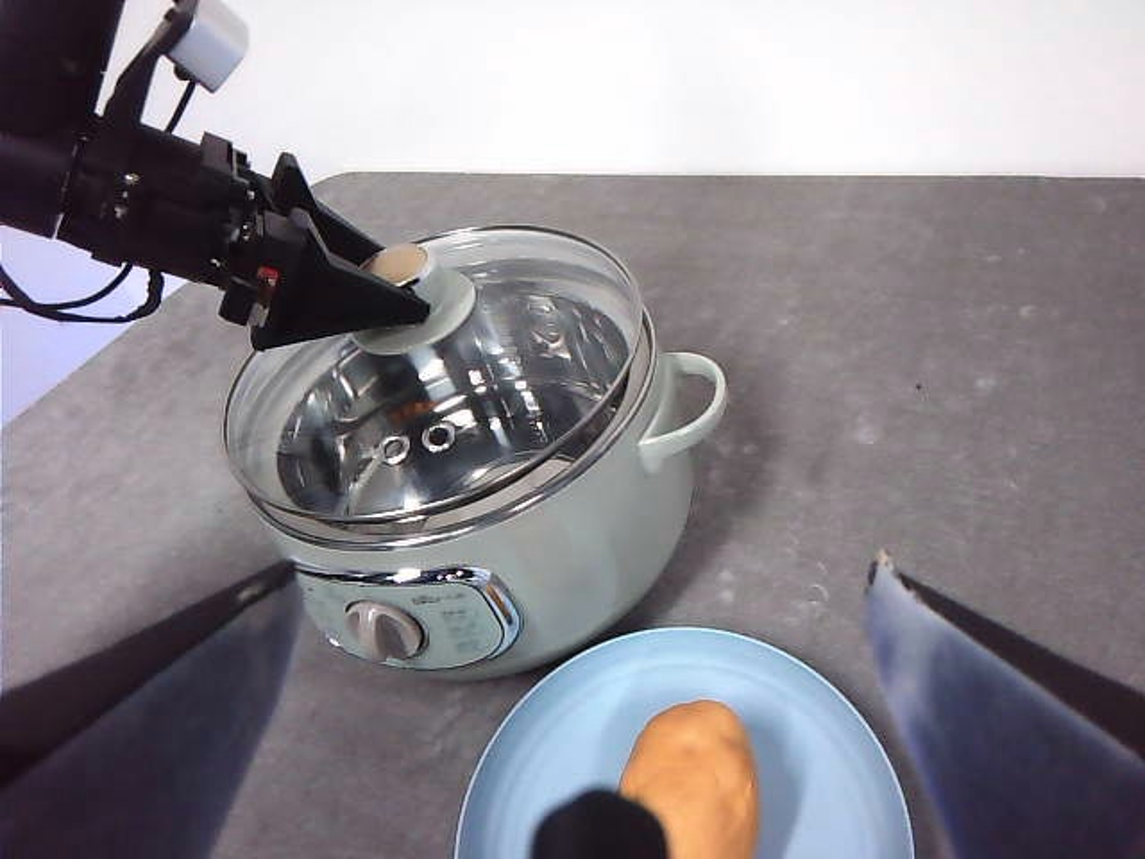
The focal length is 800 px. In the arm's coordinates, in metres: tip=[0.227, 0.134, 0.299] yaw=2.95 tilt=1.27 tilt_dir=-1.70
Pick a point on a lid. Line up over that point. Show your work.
Lid: pixel (403, 421)
Going straight down, the gripper lands: below the picture
Gap right in the picture: about -0.159 m
Gap up in the picture: about 0.324 m
Picture right, in the arm's axes = (cos(yaw), sin(yaw)) = (cos(2.95), sin(2.95)) = (-0.982, 0.190)
Picture up, in the arm's axes = (-sin(yaw), cos(yaw)) = (-0.190, -0.982)
Move = gap right * picture right + gap up * picture up = -0.159 * (-0.982, 0.190) + 0.324 * (-0.190, -0.982) = (0.095, -0.348) m
Target = tip + move = (0.227, 0.134) + (0.095, -0.348) = (0.322, -0.214) m
Distance to move = sqrt(0.095^2 + (-0.348)^2) = 0.361 m
Already lined up (within 0.02 m)? 0.361 >= 0.02, so no
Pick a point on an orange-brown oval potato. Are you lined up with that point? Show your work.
Orange-brown oval potato: pixel (689, 770)
Going straight down, the gripper lands: below the picture
Gap right in the picture: about 0.005 m
Gap up in the picture: about 0.084 m
Picture right, in the arm's axes = (cos(yaw), sin(yaw)) = (cos(2.95), sin(2.95)) = (-0.982, 0.190)
Picture up, in the arm's axes = (-sin(yaw), cos(yaw)) = (-0.190, -0.982)
Move = gap right * picture right + gap up * picture up = 0.005 * (-0.982, 0.190) + 0.084 * (-0.190, -0.982) = (-0.021, -0.082) m
Target = tip + move = (0.227, 0.134) + (-0.021, -0.082) = (0.206, 0.052) m
Distance to move = sqrt((-0.021)^2 + (-0.082)^2) = 0.085 m
Lined up (within 0.02 m)? 0.085 >= 0.02, so no
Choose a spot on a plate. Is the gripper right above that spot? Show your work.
Plate: pixel (829, 786)
Going straight down, the gripper lands: below the picture
Gap right in the picture: about 0.065 m
Gap up in the picture: about 0.098 m
Picture right, in the arm's axes = (cos(yaw), sin(yaw)) = (cos(2.95), sin(2.95)) = (-0.982, 0.190)
Picture up, in the arm's axes = (-sin(yaw), cos(yaw)) = (-0.190, -0.982)
Move = gap right * picture right + gap up * picture up = 0.065 * (-0.982, 0.190) + 0.098 * (-0.190, -0.982) = (-0.082, -0.084) m
Target = tip + move = (0.227, 0.134) + (-0.082, -0.084) = (0.145, 0.050) m
Distance to move = sqrt((-0.082)^2 + (-0.084)^2) = 0.117 m
Lined up (within 0.02 m)? 0.117 >= 0.02, so no
